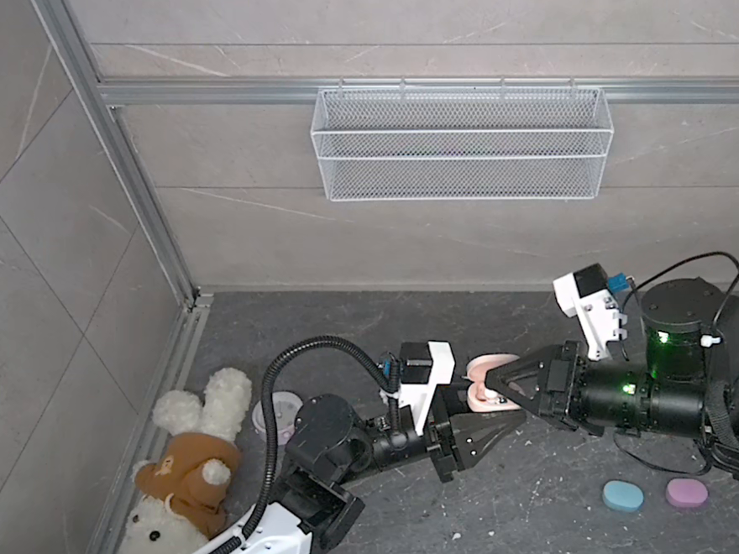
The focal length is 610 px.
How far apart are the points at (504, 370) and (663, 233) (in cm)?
73.4
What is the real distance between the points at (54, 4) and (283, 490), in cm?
74.1
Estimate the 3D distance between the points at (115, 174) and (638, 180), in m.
0.890
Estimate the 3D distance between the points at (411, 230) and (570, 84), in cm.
39.4
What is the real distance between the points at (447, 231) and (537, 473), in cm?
48.2
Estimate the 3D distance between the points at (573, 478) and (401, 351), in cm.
50.2
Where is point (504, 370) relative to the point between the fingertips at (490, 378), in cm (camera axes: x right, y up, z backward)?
1.1, 0.9, 1.7
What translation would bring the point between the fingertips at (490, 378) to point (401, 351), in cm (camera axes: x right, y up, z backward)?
-8.4, 2.6, 0.5
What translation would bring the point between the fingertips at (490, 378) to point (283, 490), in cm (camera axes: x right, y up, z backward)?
-20.2, -11.0, -1.6
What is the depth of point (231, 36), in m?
0.887
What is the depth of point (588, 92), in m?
0.922
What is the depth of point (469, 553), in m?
0.891
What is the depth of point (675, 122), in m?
0.996
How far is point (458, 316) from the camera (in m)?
1.192
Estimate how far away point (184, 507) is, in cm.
84.3
